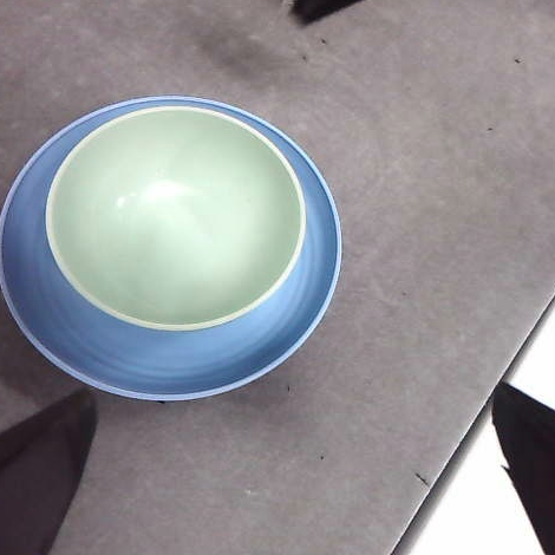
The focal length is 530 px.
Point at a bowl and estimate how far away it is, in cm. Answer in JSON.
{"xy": [176, 211], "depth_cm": 34.4}
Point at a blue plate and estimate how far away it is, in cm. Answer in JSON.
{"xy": [131, 360], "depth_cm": 29.0}
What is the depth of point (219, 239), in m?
0.340
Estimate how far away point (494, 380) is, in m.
0.342
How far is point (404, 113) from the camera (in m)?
0.411
